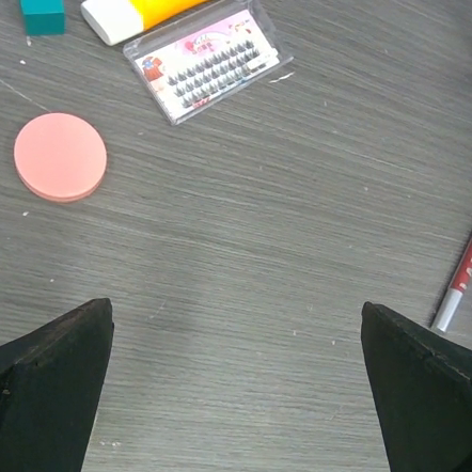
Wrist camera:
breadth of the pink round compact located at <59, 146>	2.1 in
